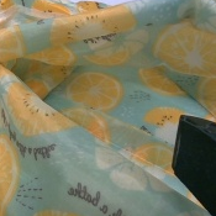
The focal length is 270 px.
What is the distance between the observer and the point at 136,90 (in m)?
0.232

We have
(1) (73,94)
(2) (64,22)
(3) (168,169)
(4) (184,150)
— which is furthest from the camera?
(1) (73,94)

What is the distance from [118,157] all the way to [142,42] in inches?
4.45

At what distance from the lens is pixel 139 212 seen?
0.329 feet

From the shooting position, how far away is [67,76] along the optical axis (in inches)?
9.01

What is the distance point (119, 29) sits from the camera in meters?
0.159

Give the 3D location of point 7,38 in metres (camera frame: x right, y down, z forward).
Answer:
(-0.059, -0.042, 0.152)

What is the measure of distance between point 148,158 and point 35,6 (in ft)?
0.470

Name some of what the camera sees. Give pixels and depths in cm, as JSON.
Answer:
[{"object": "cloth", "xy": [108, 88], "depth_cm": 23.4}]

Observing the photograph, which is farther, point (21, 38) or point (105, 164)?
point (21, 38)

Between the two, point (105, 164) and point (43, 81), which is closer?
point (105, 164)

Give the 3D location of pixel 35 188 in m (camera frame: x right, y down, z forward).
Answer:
(-0.032, 0.036, 0.116)

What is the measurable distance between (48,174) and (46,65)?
0.395 ft

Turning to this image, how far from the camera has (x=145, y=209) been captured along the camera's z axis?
0.328 feet

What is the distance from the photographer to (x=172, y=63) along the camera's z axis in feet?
0.673

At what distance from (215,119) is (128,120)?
0.063 meters

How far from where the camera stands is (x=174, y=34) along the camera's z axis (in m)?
0.189

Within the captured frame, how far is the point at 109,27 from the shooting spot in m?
0.157
